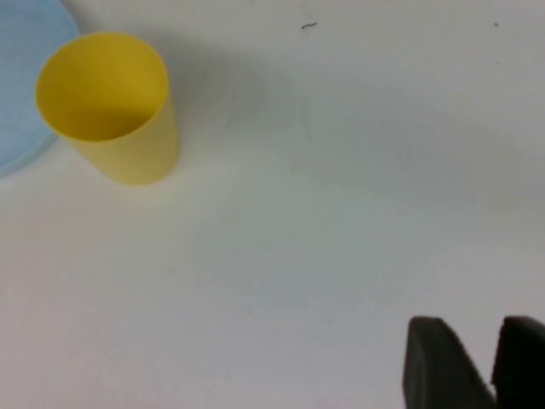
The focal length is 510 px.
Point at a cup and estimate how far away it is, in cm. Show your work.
Pixel: (106, 102)
Opposite edges: (57, 50), (177, 153)
Span in pixels = sqrt((177 - 57)^2 + (153 - 50)^2) = 158 px
Actual span ≈ 10.6 cm
Depth = focal length * actual span / span in pixels = 510 * 10.6 / 158 = 34.2 cm
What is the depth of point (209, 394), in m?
0.347
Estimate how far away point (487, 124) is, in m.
0.405
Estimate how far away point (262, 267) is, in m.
0.375
